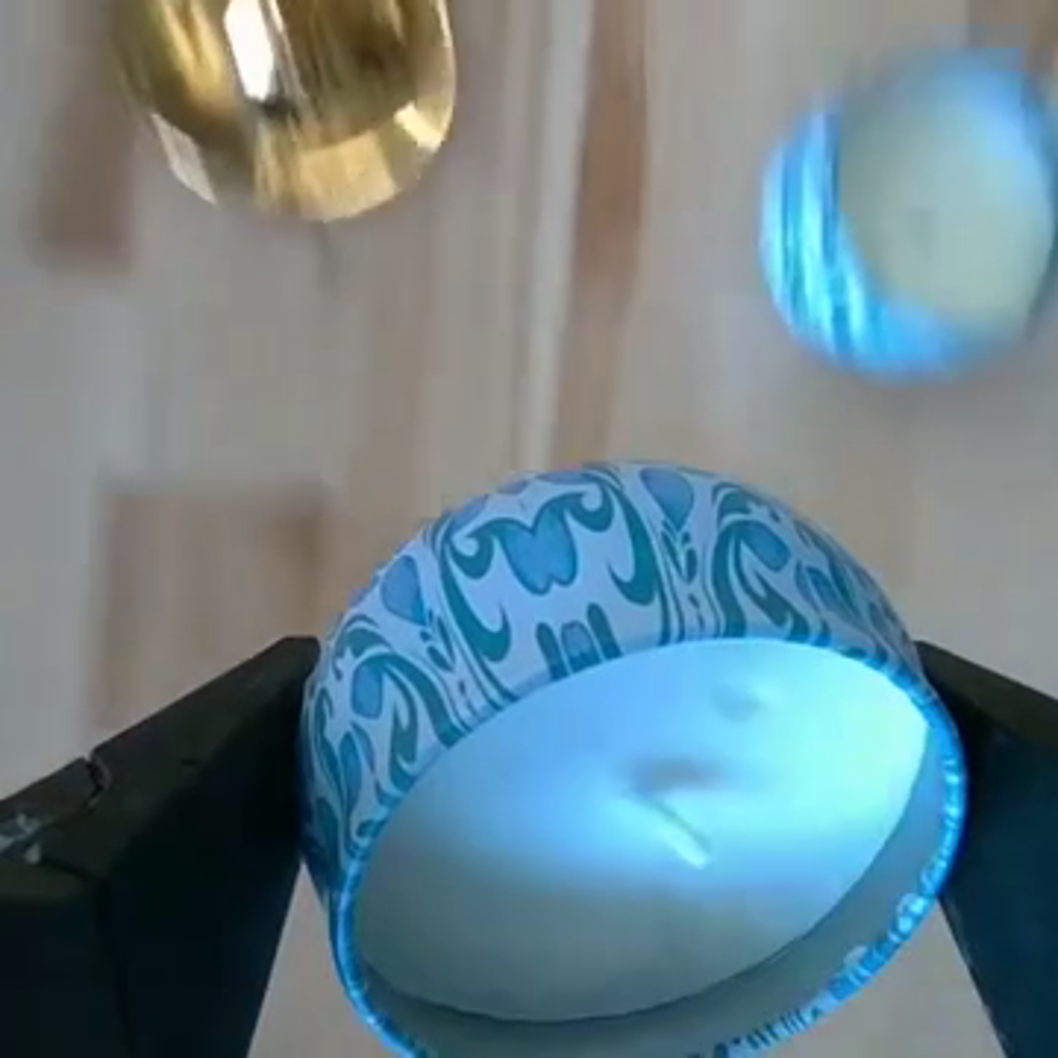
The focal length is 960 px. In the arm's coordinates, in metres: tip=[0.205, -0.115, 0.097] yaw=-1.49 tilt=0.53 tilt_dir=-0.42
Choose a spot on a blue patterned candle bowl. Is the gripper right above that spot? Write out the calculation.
Blue patterned candle bowl: pixel (633, 768)
Going straight down, the gripper lands at: (606, 703)
Gap right in the picture: about -0.004 m
Gap up in the picture: about -0.006 m
Picture right, in the arm's axes = (cos(yaw), sin(yaw)) = (cos(-1.49), sin(-1.49)) = (0.081, -0.997)
Picture up, in the arm's axes = (-sin(yaw), cos(yaw)) = (0.997, 0.081)
Move = gap right * picture right + gap up * picture up = -0.004 * (0.081, -0.997) + (-0.006) * (0.997, 0.081) = (-0.006, 0.004) m
Target = tip + move = (0.205, -0.115) + (-0.006, 0.004) = (0.199, -0.111) m
Distance to move = sqrt((-0.006)^2 + 0.004^2) = 0.007 m
Lined up (within 0.02 m)? 0.007 < 0.02, so yes
